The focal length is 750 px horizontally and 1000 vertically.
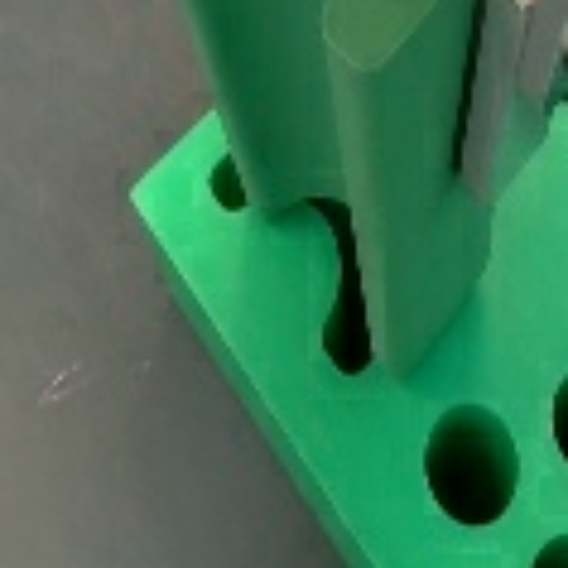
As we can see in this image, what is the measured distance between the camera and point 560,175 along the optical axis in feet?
0.654

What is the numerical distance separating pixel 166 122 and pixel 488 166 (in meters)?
0.176

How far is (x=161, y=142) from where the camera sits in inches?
10.89

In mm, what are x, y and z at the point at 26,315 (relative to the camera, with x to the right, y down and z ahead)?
(-86, 7, 260)

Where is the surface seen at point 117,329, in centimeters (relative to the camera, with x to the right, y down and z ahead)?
(-5.4, 1.1, 25.5)

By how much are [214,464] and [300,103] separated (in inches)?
4.01

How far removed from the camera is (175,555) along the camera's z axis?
9.03 inches

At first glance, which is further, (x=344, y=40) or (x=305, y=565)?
(x=305, y=565)

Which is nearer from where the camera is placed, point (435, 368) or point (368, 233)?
point (368, 233)

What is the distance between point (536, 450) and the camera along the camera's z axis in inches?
6.99

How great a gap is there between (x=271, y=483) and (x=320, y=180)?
7.9 cm

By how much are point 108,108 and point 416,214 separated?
7.05 inches

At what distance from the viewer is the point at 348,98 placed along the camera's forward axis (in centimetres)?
10.6

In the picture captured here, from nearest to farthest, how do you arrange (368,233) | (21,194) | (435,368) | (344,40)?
(344,40) < (368,233) < (435,368) < (21,194)

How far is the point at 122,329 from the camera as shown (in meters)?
0.254

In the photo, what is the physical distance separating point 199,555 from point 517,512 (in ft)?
0.319

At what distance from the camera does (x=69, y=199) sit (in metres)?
0.273

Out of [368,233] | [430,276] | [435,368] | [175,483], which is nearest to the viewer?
[368,233]

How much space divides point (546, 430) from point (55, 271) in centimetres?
16.7

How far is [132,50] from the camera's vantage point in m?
0.292

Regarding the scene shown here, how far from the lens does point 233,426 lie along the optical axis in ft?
0.787

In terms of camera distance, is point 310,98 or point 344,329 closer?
point 310,98

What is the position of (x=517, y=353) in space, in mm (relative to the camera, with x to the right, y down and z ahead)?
(58, 13, 185)
